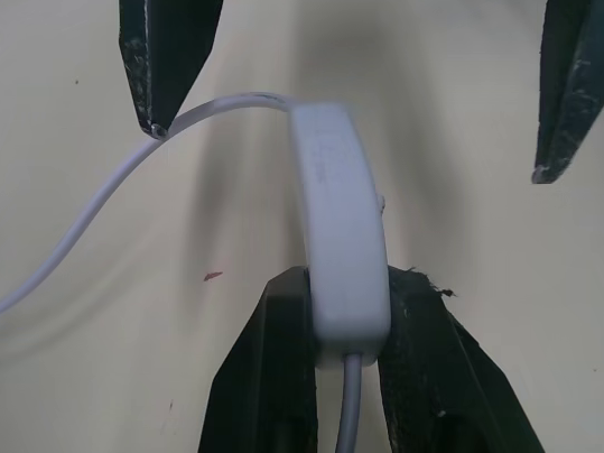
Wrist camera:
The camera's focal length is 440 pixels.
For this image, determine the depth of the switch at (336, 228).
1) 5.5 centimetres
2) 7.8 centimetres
2
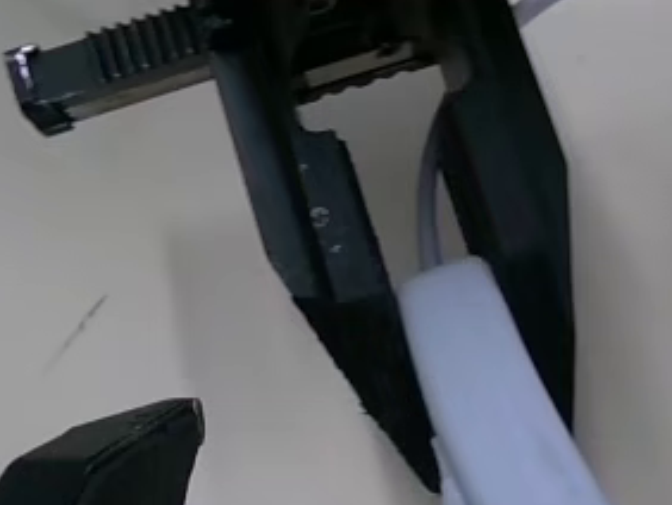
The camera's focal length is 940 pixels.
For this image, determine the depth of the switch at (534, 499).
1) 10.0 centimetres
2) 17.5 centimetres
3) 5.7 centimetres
1
